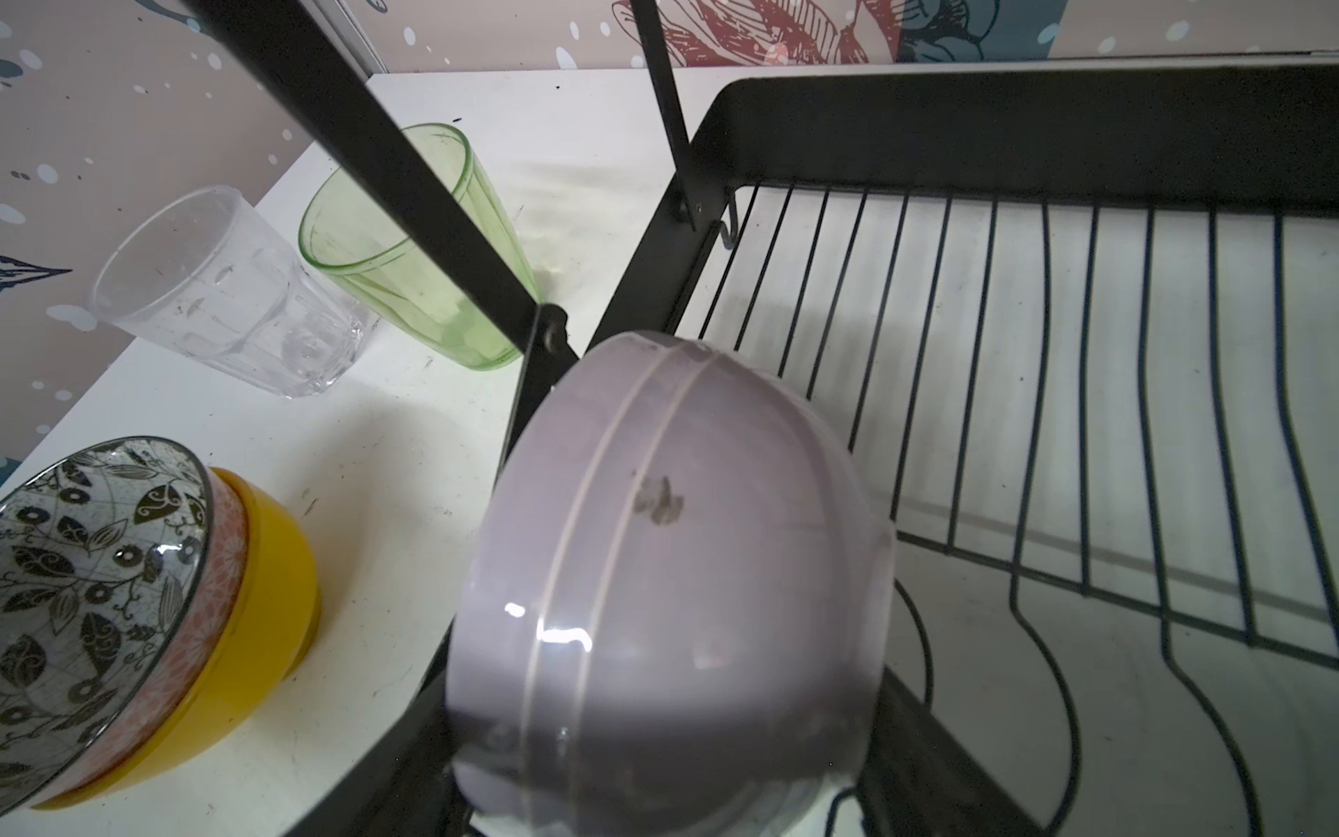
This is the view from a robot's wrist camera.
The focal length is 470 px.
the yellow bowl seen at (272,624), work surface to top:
6 cm.
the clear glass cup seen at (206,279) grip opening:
8 cm.
